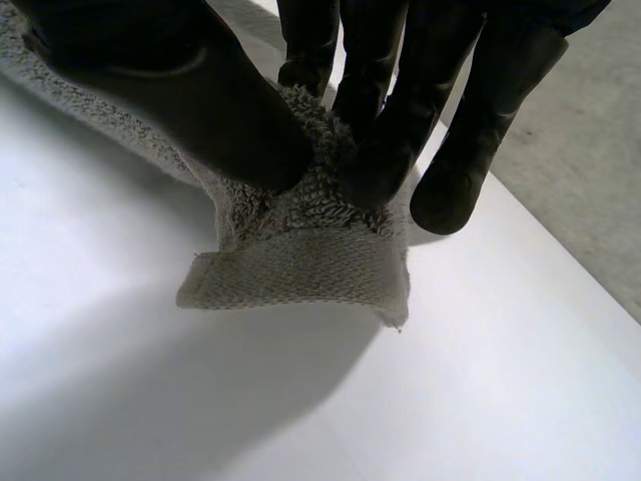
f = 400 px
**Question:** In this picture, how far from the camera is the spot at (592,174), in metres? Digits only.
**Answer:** 0.553

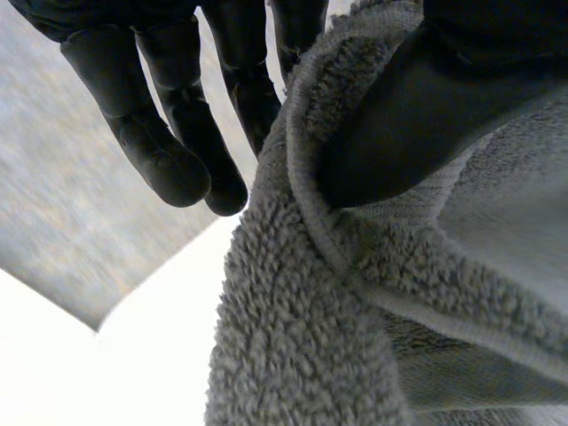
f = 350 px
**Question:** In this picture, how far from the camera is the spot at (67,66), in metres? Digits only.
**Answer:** 0.484

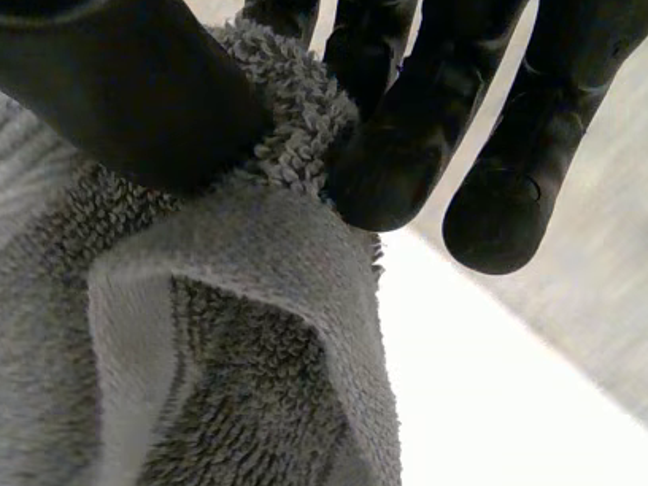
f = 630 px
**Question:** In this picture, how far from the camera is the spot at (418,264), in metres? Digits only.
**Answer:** 0.665

